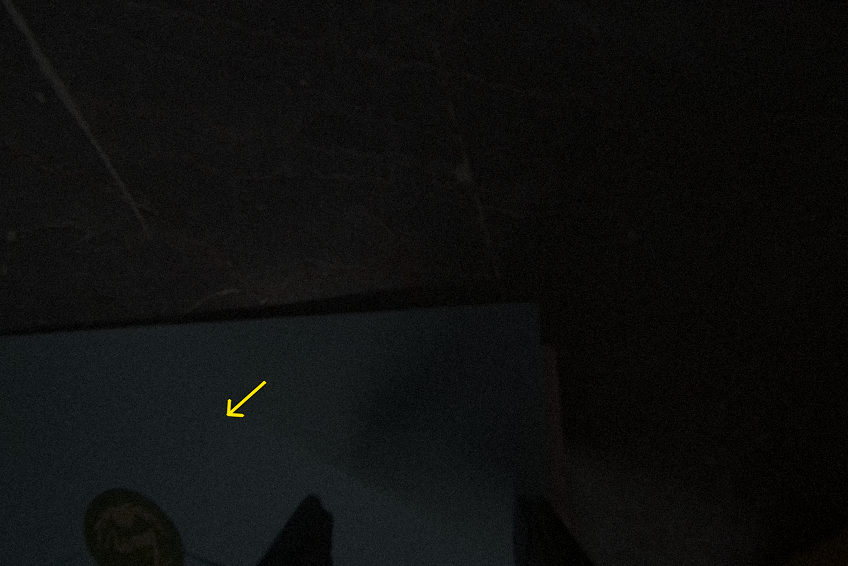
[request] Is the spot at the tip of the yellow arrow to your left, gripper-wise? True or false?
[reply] true
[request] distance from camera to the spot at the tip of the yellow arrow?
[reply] 112 mm
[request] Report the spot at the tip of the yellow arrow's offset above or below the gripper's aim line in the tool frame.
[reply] up: 6 mm
